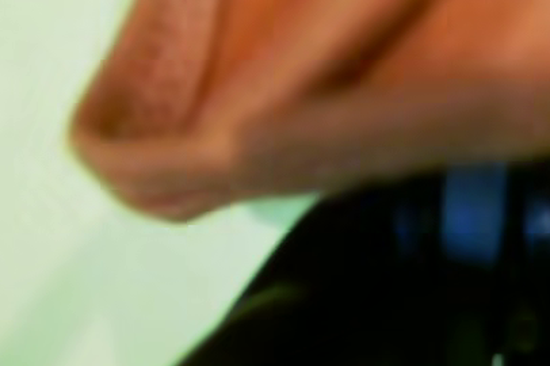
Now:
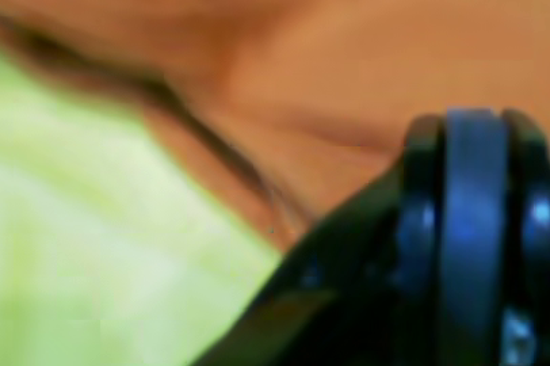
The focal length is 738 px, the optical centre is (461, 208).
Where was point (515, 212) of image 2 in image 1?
on the gripper
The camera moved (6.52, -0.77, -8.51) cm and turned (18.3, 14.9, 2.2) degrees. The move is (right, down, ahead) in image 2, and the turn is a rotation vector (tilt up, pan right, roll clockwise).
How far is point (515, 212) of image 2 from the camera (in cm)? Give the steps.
Match in image 1: it moves with the camera, so can't triangulate
Depth ≈ 10.1 cm
